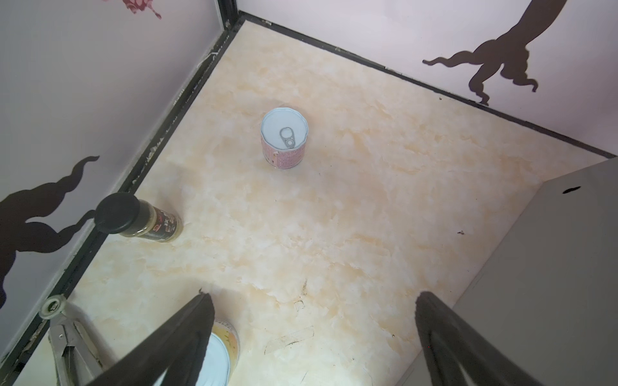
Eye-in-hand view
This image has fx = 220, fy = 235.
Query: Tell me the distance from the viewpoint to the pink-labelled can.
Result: ~0.334 metres.
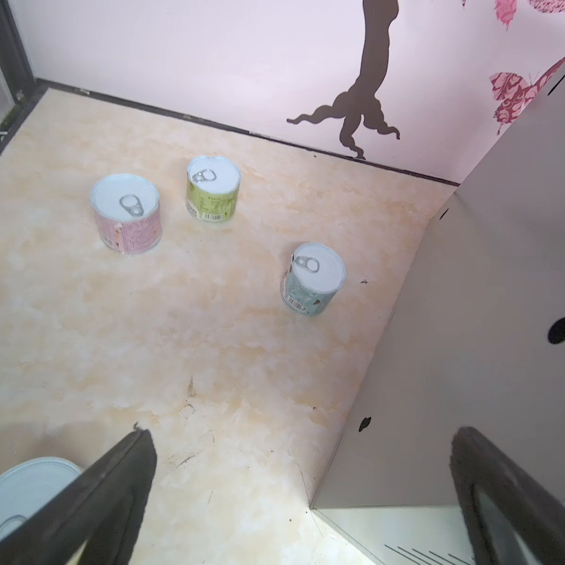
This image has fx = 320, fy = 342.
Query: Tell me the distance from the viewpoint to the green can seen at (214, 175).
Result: ~0.448 metres.
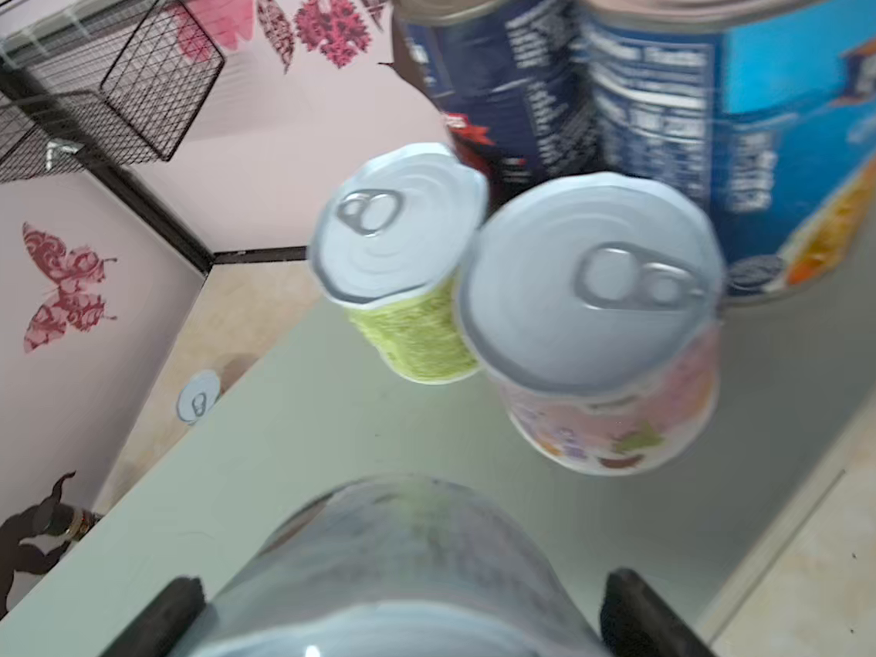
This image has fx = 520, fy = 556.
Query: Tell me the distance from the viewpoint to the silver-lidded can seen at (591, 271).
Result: ~0.154 metres.
